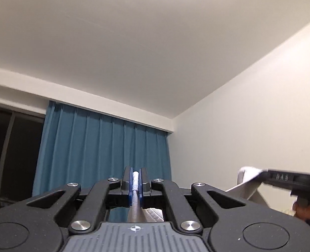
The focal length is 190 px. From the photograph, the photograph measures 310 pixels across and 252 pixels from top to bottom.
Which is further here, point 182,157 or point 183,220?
point 182,157

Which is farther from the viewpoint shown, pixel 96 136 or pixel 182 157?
pixel 182 157

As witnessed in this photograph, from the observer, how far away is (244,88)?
1.694 m

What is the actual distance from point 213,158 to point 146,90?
1.036 metres

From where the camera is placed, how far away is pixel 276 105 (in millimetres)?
1359

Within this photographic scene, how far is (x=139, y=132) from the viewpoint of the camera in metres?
2.425

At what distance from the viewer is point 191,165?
214.2 cm

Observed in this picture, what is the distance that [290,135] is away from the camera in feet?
3.949

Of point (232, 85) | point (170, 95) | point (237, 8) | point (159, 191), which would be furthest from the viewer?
point (170, 95)

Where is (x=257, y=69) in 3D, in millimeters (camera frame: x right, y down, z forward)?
(1014, -547, 1573)

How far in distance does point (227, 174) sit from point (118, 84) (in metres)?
1.445

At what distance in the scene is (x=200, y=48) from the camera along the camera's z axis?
1.500 meters

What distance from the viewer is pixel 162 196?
0.318 feet

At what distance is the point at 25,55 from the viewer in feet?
4.436

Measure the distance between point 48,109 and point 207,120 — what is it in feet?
5.848

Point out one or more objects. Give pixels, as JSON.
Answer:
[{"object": "garment", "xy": [153, 214]}, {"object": "dark window", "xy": [6, 159]}]

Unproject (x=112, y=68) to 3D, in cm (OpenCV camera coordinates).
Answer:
(-40.2, -55.6, 169.9)

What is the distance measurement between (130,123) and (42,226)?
7.703ft
